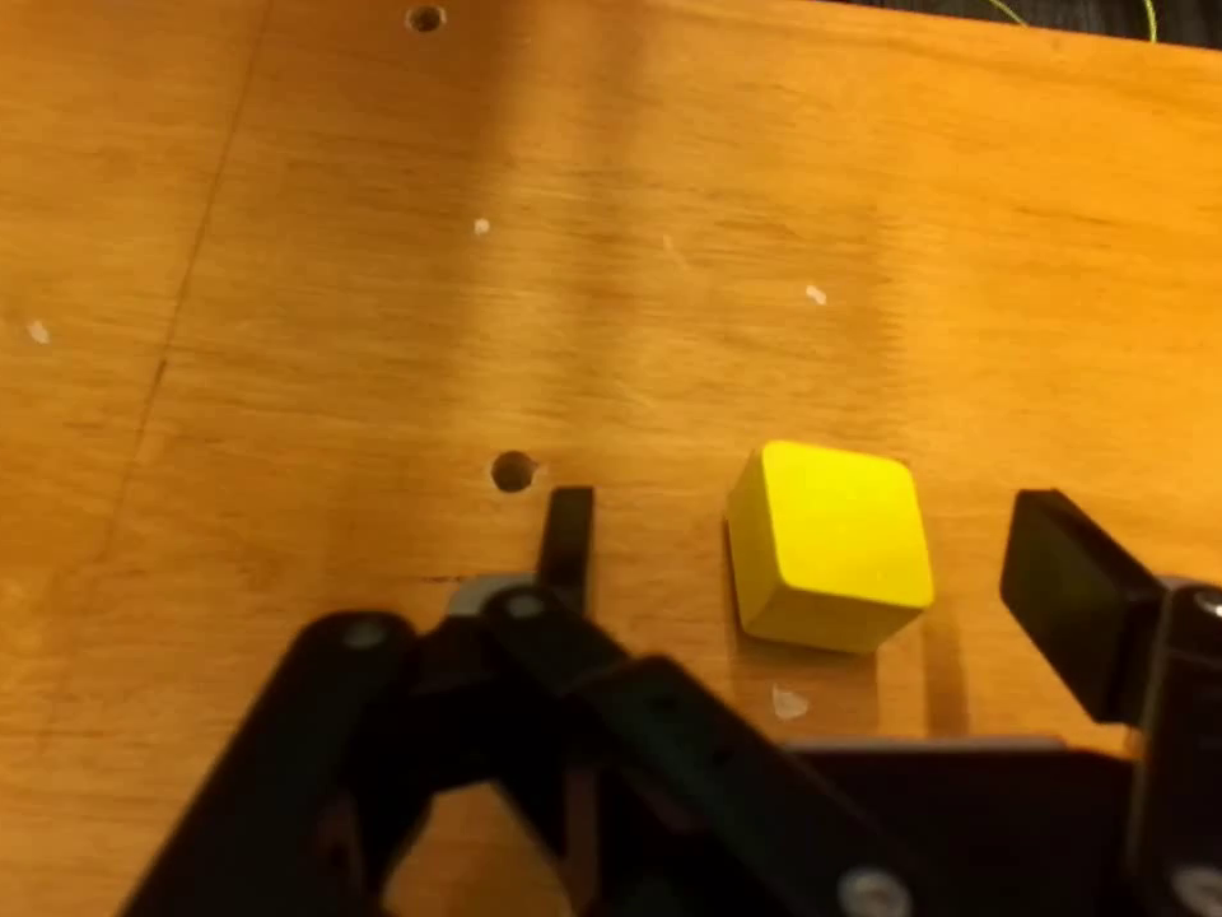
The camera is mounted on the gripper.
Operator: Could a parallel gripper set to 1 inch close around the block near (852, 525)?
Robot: no
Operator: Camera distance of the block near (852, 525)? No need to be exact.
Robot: It's 20 centimeters away.
